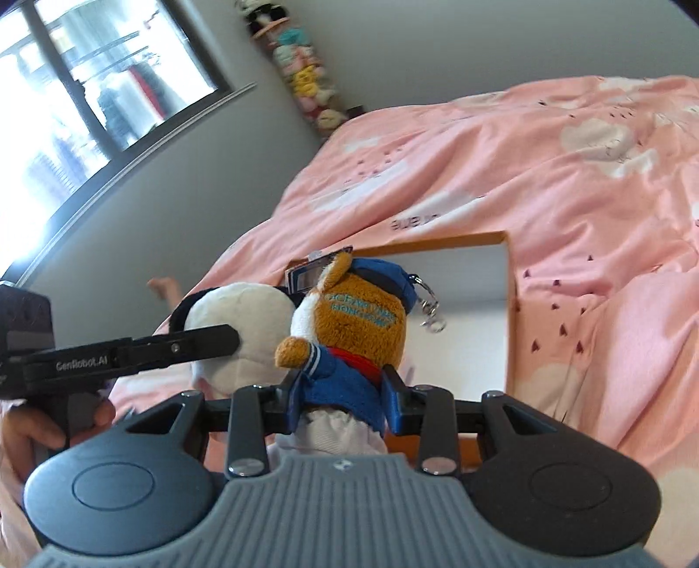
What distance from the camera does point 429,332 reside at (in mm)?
413

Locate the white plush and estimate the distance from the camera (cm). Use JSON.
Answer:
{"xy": [245, 319], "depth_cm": 19.8}

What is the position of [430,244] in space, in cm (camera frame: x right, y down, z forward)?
(9.9, -5.8, 36.0)

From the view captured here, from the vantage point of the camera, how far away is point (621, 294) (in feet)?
0.842

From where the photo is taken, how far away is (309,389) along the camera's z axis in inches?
4.48

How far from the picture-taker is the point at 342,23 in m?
1.507

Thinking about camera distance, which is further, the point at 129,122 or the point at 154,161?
the point at 129,122

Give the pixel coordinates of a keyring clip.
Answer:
[430, 313]

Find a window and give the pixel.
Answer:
(88, 88)

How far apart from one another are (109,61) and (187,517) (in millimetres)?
2351

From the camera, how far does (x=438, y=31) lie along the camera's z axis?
53.20 inches

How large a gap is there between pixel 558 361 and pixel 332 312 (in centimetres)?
29.0

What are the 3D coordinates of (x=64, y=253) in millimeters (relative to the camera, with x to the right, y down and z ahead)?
(-1144, -172, 979)

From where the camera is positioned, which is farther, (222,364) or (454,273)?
(454,273)

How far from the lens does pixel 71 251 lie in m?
1.005

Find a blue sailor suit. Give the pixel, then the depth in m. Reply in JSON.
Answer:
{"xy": [340, 387], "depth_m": 0.116}

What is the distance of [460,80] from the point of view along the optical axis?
60.75 inches

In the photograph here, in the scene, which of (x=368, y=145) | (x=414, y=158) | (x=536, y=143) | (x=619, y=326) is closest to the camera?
(x=619, y=326)

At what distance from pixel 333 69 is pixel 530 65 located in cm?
124.1

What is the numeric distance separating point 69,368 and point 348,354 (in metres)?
0.146

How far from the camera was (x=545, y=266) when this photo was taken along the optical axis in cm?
38.2
